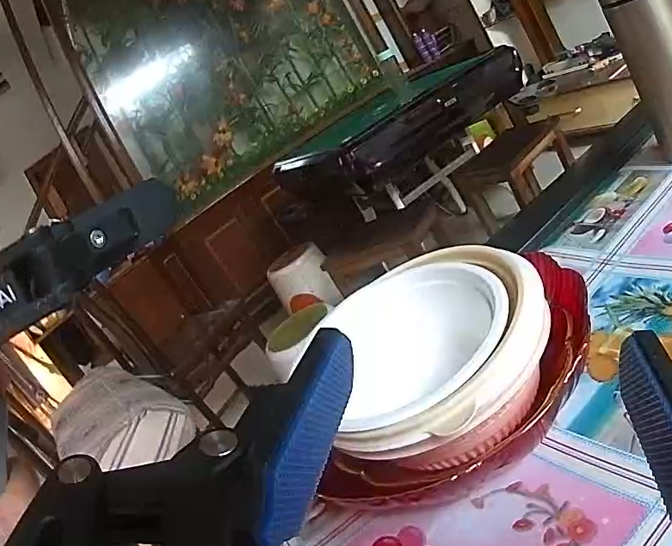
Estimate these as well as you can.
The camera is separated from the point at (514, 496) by 23 cm.
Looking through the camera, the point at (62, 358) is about 275 cm away.
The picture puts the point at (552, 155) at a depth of 218 cm.
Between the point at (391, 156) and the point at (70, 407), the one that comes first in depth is the point at (70, 407).
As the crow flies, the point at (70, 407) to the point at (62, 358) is 156 cm.
